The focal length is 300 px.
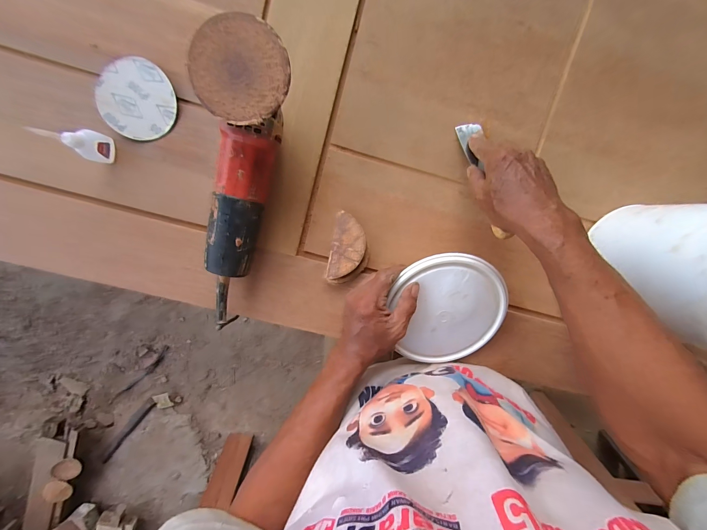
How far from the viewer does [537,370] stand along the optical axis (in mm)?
486

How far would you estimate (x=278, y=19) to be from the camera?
1.240 feet

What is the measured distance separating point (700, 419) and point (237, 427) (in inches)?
57.61

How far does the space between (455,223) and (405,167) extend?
112 millimetres

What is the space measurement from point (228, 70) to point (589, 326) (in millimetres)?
423

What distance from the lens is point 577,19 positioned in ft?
1.355

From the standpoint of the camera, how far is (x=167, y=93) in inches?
15.45

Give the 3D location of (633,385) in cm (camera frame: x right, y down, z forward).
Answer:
(24.4, 10.5, 26.6)

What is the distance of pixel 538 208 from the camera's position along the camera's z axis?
31.5 centimetres

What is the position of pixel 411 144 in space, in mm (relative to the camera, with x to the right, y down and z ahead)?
(81, -168, 423)

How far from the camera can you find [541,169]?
337 millimetres

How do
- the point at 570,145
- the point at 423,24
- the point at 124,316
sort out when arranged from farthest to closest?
the point at 124,316
the point at 570,145
the point at 423,24

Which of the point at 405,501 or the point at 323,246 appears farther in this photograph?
the point at 323,246

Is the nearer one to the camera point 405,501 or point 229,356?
point 405,501

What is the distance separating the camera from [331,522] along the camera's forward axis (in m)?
0.222

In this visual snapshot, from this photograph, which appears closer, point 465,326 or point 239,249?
point 239,249

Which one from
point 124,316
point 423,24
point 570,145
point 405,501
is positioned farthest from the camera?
point 124,316

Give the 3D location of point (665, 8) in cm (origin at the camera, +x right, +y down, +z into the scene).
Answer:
(43.1, -35.4, 42.0)

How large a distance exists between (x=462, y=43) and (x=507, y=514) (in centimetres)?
50.2

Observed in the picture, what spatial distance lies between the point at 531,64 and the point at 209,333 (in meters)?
1.364

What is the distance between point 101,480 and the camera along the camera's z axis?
4.205ft

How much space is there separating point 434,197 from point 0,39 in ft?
1.901

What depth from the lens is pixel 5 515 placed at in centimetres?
119.9
